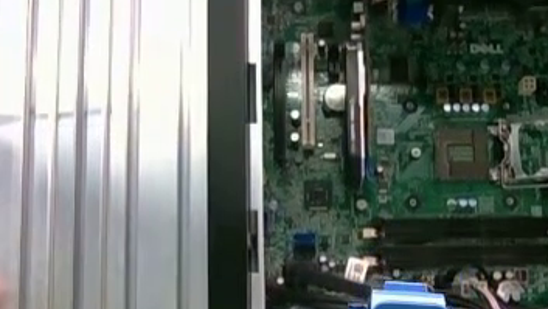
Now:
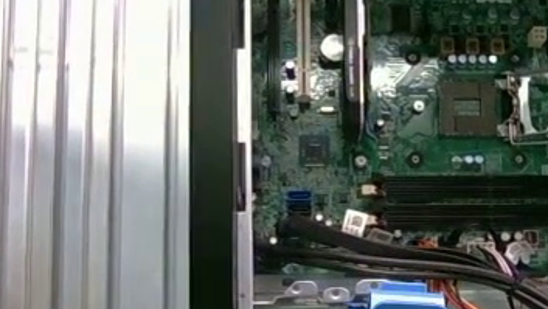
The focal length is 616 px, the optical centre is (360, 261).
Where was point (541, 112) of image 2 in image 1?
[530, 156]
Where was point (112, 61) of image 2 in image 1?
[128, 109]
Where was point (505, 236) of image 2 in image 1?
[497, 275]
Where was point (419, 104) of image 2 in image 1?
[417, 151]
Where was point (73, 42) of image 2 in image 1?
[91, 92]
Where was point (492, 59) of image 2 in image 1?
[485, 108]
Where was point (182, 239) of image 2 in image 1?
[194, 278]
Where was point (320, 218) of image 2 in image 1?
[324, 259]
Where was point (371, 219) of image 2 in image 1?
[372, 261]
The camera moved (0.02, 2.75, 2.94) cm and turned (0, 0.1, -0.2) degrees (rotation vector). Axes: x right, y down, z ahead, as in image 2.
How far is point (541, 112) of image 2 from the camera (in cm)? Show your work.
Same point in image 1: (530, 156)
Lens distortion: small
Corrected for the turn = (530, 156) rotated by (0, -0.1, 0.2) degrees = (529, 157)
Disparity in y = 157 − 112 = 45 px
Pixels from centre = 157 − 261 = -104 px
Depth = (focal length × move down − pixels from centre × move ahead) / disparity = (616 × 2.75 − (-104) × 2.94) / 45 = (1694 − (-305.76)) / 45 = 1999.76 / 45 = 44.4 cm
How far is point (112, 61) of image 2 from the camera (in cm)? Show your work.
Same point in image 1: (128, 109)
Lens distortion: small
Corrected for the turn = (128, 109) rotated by (0, -0.1, 0.2) degrees = (127, 108)
Disparity in y = 108 − 61 = 47 px
Pixels from centre = 108 − 261 = -153 px
Depth = (focal length × move down − pixels from centre × move ahead) / disparity = (616 × 2.75 − (-153) × 2.94) / 47 = (1694 − (-449.82)) / 47 = 2143.82 / 47 = 45.6 cm
